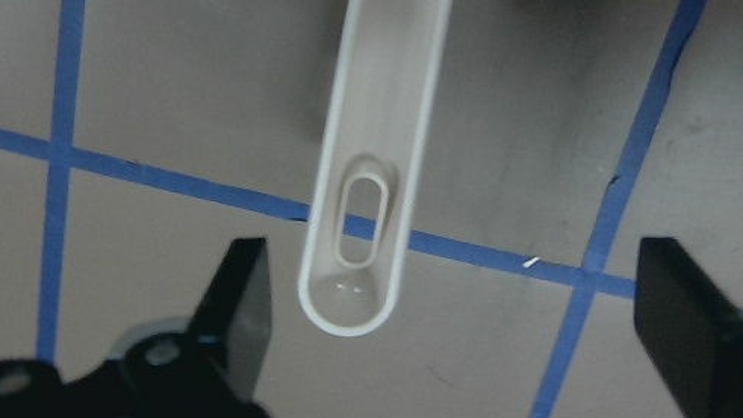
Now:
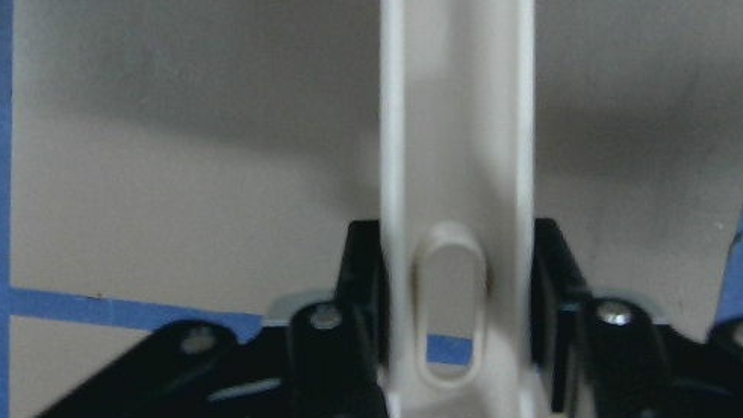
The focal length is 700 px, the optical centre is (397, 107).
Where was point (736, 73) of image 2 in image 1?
[626, 56]
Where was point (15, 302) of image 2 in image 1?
[75, 158]
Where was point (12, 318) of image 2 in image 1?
[72, 170]
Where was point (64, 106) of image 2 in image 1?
[122, 20]
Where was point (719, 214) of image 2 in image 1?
[601, 160]
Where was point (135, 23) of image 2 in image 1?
out of view
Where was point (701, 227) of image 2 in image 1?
[585, 169]
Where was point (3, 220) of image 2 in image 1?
[71, 98]
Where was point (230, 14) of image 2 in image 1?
out of view
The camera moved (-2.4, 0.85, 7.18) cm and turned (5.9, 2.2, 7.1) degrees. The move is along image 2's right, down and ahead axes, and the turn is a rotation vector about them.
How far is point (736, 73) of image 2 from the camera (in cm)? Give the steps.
Match in image 1: (626, 56)
Lens distortion: small
With the camera's turn undone = (626, 56) rotated by (-5.9, -2.2, -7.1) degrees = (592, 102)
Shift in x = 592 - 736 = -144 px
Pixels from centre = 592 - 397 = 195 px
Depth = (focal length * move right - pixels from centre * move ahead) / shift = (700 * (-2.4) - 195 * 7.18) / (-144) = (-1680 - 1400.1) / (-144) = -3080.1 / (-144) = 21.4 cm
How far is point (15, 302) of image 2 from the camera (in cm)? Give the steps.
Match in image 1: (75, 158)
Lens distortion: small
With the camera's turn undone = (75, 158) rotated by (-5.9, -2.2, -7.1) degrees = (50, 276)
Shift in x = 50 - 15 = 35 px
Pixels from centre = 50 - 397 = -347 px
Depth = (focal length * move right - pixels from centre * move ahead) / shift = (700 * (-2.4) - (-347) * 7.18) / 35 = (-1680 - (-2491.46)) / 35 = 811.46 / 35 = 23.2 cm
